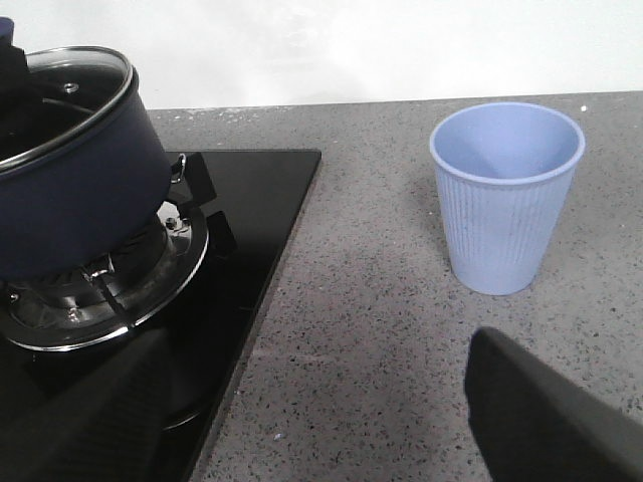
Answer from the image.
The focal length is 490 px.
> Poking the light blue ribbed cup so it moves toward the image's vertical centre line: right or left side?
right
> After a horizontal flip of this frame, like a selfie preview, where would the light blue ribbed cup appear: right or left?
left
